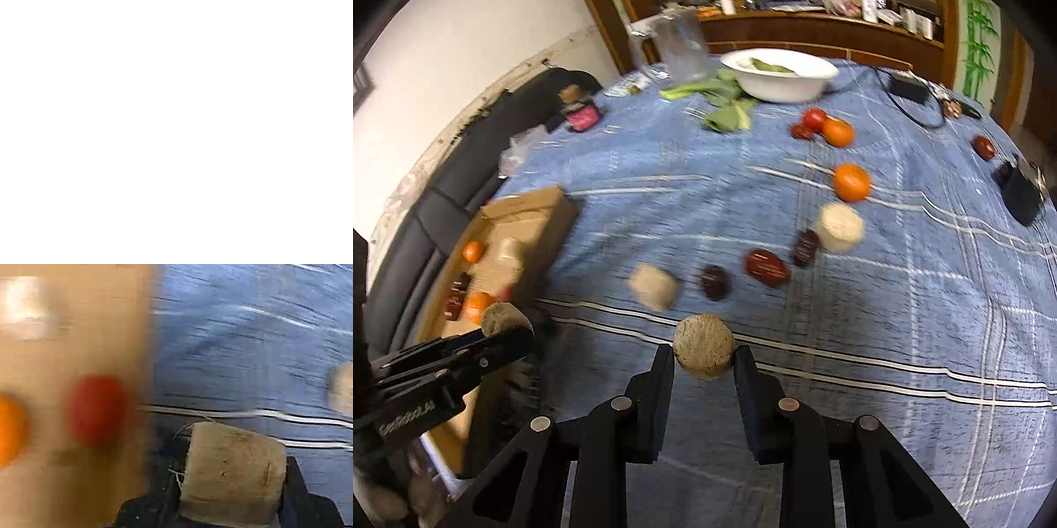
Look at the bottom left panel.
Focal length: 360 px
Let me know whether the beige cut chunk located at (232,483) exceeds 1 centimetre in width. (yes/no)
Yes.

